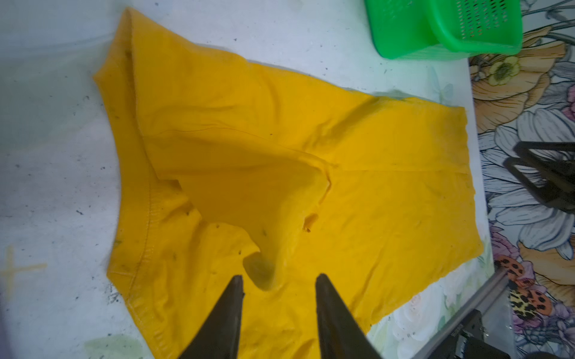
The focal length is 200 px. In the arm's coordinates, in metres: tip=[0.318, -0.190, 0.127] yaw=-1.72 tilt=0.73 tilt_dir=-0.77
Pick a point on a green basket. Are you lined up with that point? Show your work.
Green basket: pixel (418, 29)
Going straight down, the gripper lands at: (224, 243)
Gap right in the image ≈ 0.230 m
Gap up in the image ≈ 0.242 m
Image right, in the arm's axes = (cos(yaw), sin(yaw)) = (cos(-1.72), sin(-1.72)) = (-0.149, -0.989)
Image up, in the arm's axes = (-sin(yaw), cos(yaw)) = (0.989, -0.149)
Move = gap right * image right + gap up * image up = 0.230 * (-0.149, -0.989) + 0.242 * (0.989, -0.149) = (0.205, -0.264) m
New position = tip + move = (0.318, -0.190) + (0.205, -0.264) = (0.523, -0.454) m
Distance to move = sqrt(0.205^2 + (-0.264)^2) = 0.334 m
Lined up (within 0.02 m)? 0.334 >= 0.02, so no
